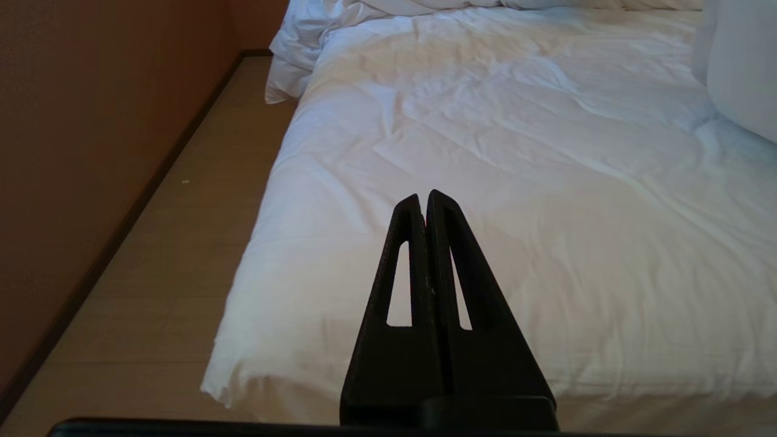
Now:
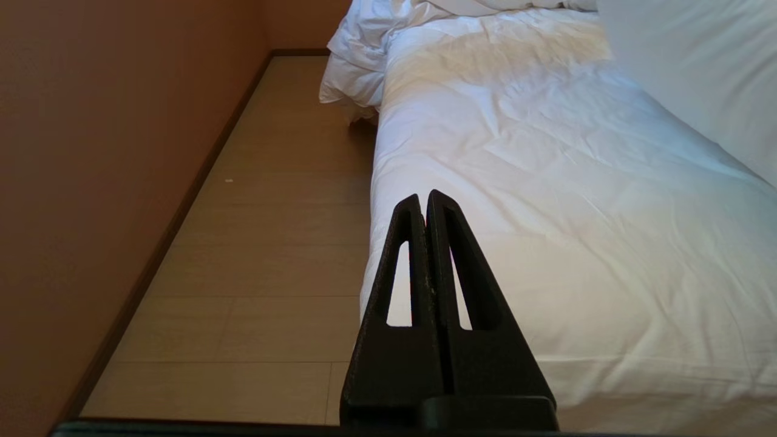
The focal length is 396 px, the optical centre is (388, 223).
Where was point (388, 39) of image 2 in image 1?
[324, 39]
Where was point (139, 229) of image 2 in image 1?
[81, 230]
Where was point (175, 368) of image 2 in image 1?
[109, 368]
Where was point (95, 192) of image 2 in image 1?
[26, 194]
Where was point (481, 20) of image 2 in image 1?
[414, 20]
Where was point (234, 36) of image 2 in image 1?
[196, 37]
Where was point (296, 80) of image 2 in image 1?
[263, 80]
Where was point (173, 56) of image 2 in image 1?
[123, 57]
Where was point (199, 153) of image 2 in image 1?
[154, 155]
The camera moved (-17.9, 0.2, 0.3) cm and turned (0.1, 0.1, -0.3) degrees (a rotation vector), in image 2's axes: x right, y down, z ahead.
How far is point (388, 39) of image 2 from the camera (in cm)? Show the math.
Same point in image 1: (324, 39)
Lens distortion: small
Without the rotation = (324, 39) rotated by (-0.1, -0.1, 0.3) degrees = (324, 39)
Disparity in x = 324 - 388 = -64 px
Pixels from centre = 324 - 388 = -64 px
Depth = (focal length * move right - pixels from centre * move ahead) / disparity = (396 * (-17.9) - (-64) * 0.3) / (-64) = (-7088.4 - (-19.2)) / (-64) = -7069.2 / (-64) = 110.5 cm
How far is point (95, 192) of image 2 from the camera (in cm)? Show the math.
Same point in image 1: (26, 194)
Lens distortion: small
Without the rotation = (26, 194) rotated by (-0.1, -0.1, 0.3) degrees = (25, 193)
Disparity in x = 25 - 95 = -70 px
Pixels from centre = 25 - 388 = -363 px
Depth = (focal length * move right - pixels from centre * move ahead) / disparity = (396 * (-17.9) - (-363) * 0.3) / (-70) = (-7088.4 - (-108.9)) / (-70) = -6979.5 / (-70) = 99.7 cm
